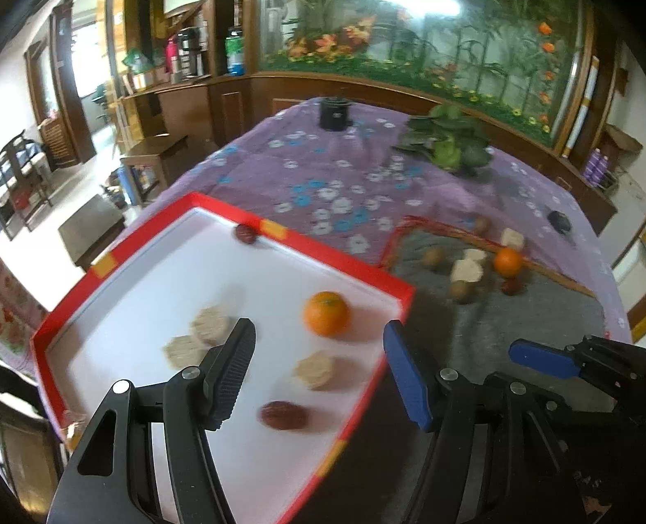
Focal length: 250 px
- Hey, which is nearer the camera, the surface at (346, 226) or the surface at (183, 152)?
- Pretty sure it's the surface at (346, 226).
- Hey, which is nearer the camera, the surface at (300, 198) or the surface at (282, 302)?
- Pretty sure it's the surface at (282, 302).
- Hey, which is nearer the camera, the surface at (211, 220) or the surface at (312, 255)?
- Pretty sure it's the surface at (312, 255).
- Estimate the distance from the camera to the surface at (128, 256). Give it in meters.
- 0.214 metres or so.
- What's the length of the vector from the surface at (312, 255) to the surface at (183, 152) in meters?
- Roughly 1.304 metres.
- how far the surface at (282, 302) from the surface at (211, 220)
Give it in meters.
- About 0.139 metres apart.
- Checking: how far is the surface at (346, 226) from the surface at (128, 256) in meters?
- My estimate is 0.247 metres.
